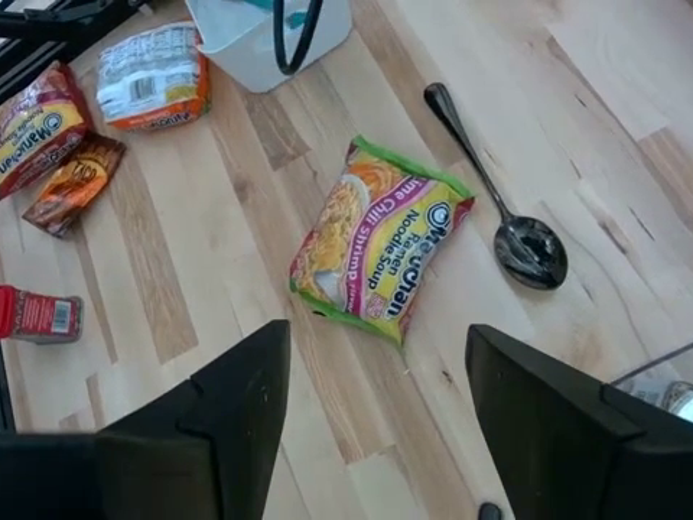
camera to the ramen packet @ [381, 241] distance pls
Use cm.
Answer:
35.3 centimeters
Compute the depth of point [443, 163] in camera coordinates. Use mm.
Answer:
394 millimeters
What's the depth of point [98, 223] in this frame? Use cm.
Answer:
49.9 centimeters
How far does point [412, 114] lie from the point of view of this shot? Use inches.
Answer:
16.3 inches
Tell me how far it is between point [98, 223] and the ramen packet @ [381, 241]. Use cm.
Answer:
32.8 centimeters
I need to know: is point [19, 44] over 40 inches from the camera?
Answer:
no
